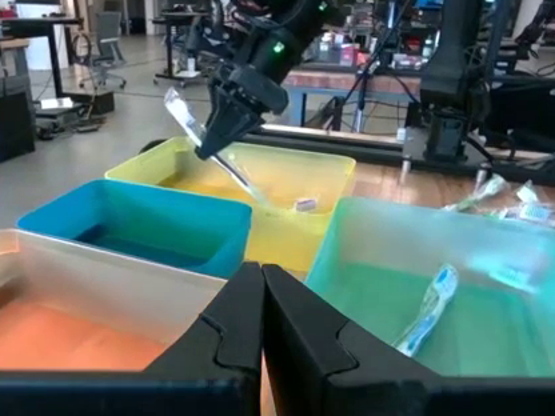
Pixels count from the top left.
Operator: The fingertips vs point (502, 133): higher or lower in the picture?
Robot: lower
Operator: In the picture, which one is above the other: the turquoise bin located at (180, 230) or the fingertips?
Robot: the turquoise bin located at (180, 230)
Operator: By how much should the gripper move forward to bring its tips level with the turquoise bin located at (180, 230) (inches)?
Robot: roughly 13.2 in
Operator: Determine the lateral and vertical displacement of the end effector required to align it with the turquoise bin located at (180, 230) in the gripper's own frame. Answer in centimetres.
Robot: 5.4 cm left; 11.7 cm down
